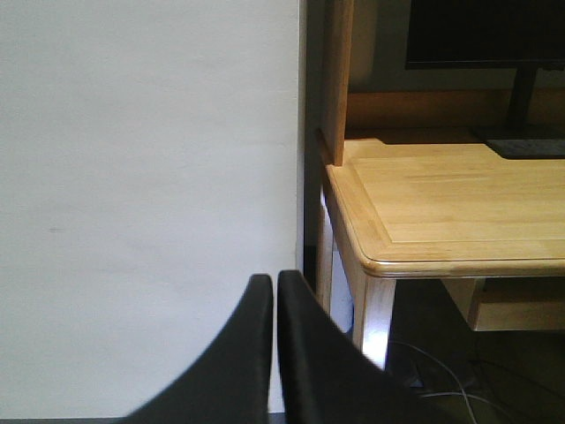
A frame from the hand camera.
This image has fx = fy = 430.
Point column 59, row 363 has a depth from the camera of 38 inches.
Of point column 303, row 359 and point column 326, row 120, the one with the larger depth is point column 326, row 120.
Looking through the camera, point column 52, row 306 is about 35 inches away.
